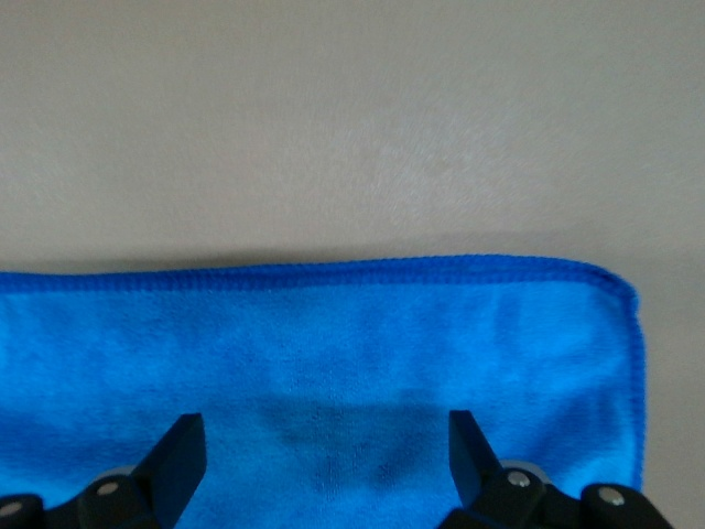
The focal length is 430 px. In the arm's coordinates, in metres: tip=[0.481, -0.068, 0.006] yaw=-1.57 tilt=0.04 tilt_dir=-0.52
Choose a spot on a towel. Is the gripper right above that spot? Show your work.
Towel: pixel (324, 374)
Going straight down, the gripper lands at: (327, 414)
Gap right in the picture ≈ -0.001 m
Gap up in the picture ≈ 0.017 m
Picture right, in the arm's axes = (cos(yaw), sin(yaw)) = (cos(-1.57), sin(-1.57)) = (0.001, -1.000)
Picture up, in the arm's axes = (-sin(yaw), cos(yaw)) = (1.000, 0.001)
Move = gap right × picture right + gap up × picture up = -0.001 × (0.001, -1.000) + 0.017 × (1.000, 0.001) = (0.017, 0.001) m
Goal = tip + move = (0.481, -0.068) + (0.017, 0.001) = (0.498, -0.067) m
Length of the move = √(0.017² + 0.001²) = 0.017 m
Lined up (within 0.02 m)? 0.017 < 0.02, so yes
